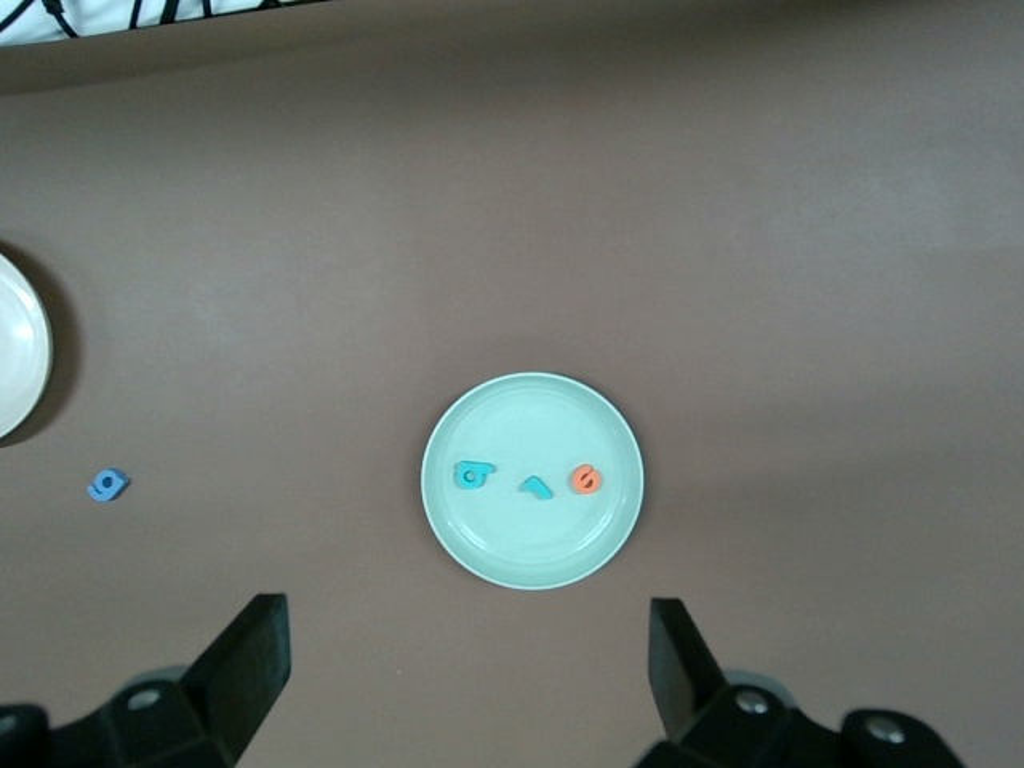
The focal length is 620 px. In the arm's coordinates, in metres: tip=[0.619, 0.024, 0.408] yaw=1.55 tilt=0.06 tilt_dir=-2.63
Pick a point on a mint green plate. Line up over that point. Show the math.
Mint green plate: pixel (532, 424)
Spot straight below the gripper: (514, 424)
Error right in the picture ≈ 0.016 m
Error up in the picture ≈ 0.000 m
Picture right, in the arm's axes = (cos(yaw), sin(yaw)) = (cos(1.55), sin(1.55)) = (0.021, 1.000)
Picture up, in the arm's axes = (-sin(yaw), cos(yaw)) = (-1.000, 0.021)
Move = error right × picture right + error up × picture up = 0.016 × (0.021, 1.000) + 0.000 × (-1.000, 0.021) = (0.000, 0.016) m
Goal = tip + move = (0.619, 0.024) + (0.000, 0.016) = (0.619, 0.040) m
Distance to move = √(0.000² + 0.016²) = 0.016 m
Lined up already (within 0.02 m)? 0.016 < 0.02, so yes
